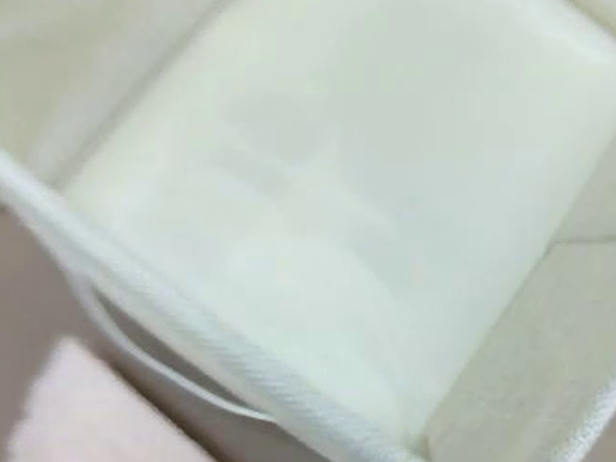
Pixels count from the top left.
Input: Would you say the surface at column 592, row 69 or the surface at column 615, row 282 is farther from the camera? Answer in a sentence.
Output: The surface at column 592, row 69 is more distant.
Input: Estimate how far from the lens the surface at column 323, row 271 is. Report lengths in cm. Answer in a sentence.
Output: I'd estimate 29.0 cm.
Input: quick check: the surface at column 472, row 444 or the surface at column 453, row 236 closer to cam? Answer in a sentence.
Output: The surface at column 472, row 444 is in front.
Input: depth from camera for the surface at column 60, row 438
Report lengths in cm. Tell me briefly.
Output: Roughly 21.2 cm.
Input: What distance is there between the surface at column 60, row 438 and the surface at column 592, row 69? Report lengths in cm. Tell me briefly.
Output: Somewhere around 30.5 cm.
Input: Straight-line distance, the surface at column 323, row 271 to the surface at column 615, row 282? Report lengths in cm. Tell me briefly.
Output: roughly 12.8 cm
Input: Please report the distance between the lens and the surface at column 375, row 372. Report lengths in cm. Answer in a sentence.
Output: It's roughly 27.8 cm from the lens.
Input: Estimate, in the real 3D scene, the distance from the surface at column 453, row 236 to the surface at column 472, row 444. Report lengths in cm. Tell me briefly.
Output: roughly 10.9 cm
